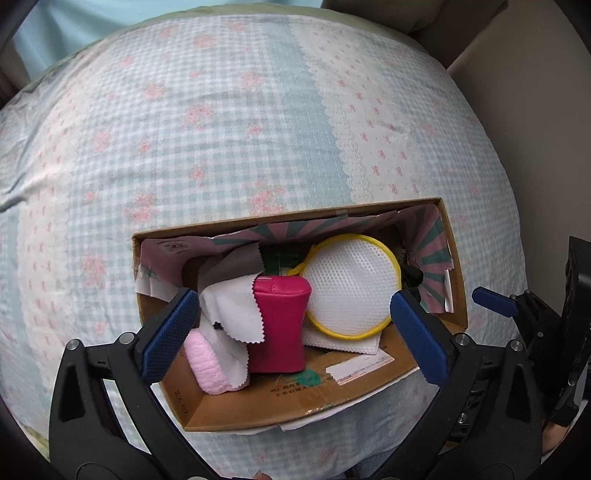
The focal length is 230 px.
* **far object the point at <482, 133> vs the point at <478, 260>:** the point at <482, 133>
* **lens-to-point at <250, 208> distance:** 27.6 cm
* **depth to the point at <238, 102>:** 30.2 cm
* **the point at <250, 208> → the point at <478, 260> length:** 43.4 cm
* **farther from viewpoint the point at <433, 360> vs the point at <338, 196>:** the point at <338, 196>
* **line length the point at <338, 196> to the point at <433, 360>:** 26.0 cm
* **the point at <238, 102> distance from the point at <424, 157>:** 33.8 cm
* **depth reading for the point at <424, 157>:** 36.4 cm
